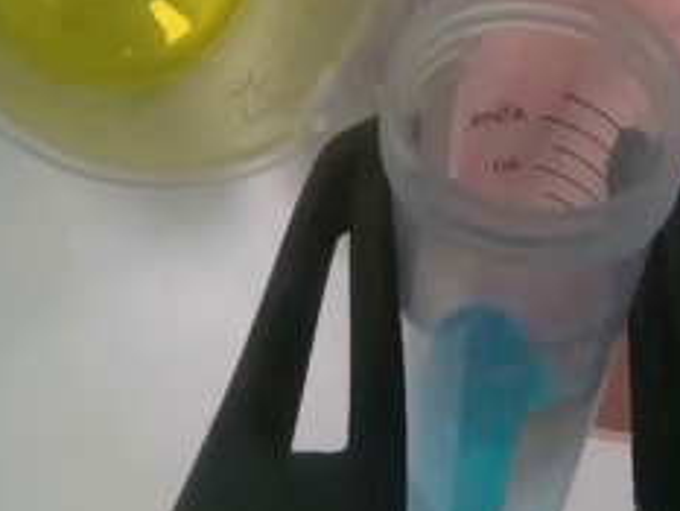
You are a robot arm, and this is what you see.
Between pixel (261, 129) and the tube near (509, 351), the greater distance from the camera belongs to pixel (261, 129).
As far as I can tell, pixel (646, 229) is 9.9 cm from the camera.
Along the camera's viewing axis, pixel (518, 372) is 11.5 cm out.
The scene depth at pixel (246, 229) is 27.0 cm.
As far as I can tell, pixel (515, 27) is 11.6 cm from the camera.
Pixel (643, 39) sits 11.0 cm from the camera.
The distance from the camera to pixel (573, 45) is 11.5 cm.
The distance separating the tube near (509, 351) and pixel (261, 129) is roughly 16.2 cm.
